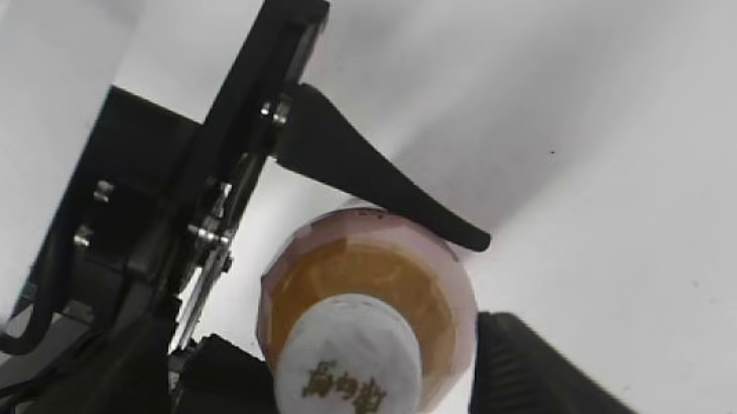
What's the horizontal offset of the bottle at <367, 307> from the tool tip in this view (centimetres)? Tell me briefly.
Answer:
1.0 cm to the right.
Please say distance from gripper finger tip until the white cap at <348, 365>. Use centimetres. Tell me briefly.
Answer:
About 1.4 cm.
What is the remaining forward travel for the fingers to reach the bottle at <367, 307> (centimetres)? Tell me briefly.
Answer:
About 2.2 cm.
